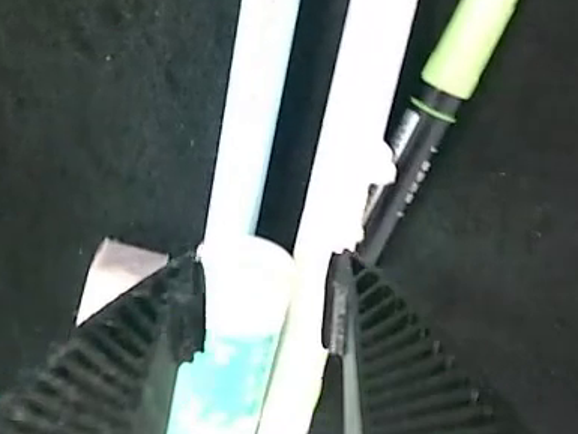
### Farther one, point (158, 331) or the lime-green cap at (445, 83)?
the lime-green cap at (445, 83)

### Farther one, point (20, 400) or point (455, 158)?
point (455, 158)

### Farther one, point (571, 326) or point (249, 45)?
point (571, 326)

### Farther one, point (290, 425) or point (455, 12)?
point (290, 425)

